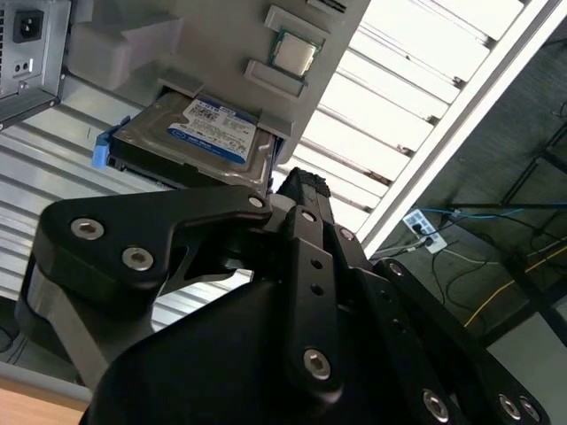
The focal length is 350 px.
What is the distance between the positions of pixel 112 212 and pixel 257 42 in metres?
0.280

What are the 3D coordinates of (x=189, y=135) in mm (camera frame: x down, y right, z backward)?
(-54, -66, -252)

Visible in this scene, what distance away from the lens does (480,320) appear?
5.487 ft

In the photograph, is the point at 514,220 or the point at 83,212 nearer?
the point at 83,212

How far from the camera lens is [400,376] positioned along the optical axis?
0.223 ft

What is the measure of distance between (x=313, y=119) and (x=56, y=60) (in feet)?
0.827

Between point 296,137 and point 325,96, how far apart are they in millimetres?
49

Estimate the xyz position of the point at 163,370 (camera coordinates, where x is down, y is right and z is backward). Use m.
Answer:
(0.026, -0.019, -0.057)

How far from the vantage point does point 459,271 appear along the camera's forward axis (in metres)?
1.524

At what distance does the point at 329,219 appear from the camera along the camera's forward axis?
0.450 feet

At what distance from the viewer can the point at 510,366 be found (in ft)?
5.183

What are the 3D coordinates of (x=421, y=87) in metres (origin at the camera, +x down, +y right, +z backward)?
(-0.120, 0.135, -0.338)

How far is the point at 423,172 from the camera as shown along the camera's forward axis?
0.387 m

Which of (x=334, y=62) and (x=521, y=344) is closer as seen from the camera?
(x=334, y=62)

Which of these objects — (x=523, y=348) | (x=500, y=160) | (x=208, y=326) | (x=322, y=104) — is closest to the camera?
(x=208, y=326)

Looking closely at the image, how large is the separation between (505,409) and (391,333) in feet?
0.095

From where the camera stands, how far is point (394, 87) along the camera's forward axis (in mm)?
340

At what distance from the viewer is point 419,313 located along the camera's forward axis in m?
0.101

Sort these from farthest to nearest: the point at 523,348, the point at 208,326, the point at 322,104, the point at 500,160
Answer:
the point at 523,348 → the point at 500,160 → the point at 322,104 → the point at 208,326

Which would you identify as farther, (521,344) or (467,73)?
(521,344)

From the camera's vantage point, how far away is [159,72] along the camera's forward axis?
334mm

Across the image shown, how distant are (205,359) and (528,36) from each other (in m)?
0.386

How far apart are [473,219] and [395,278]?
1424mm
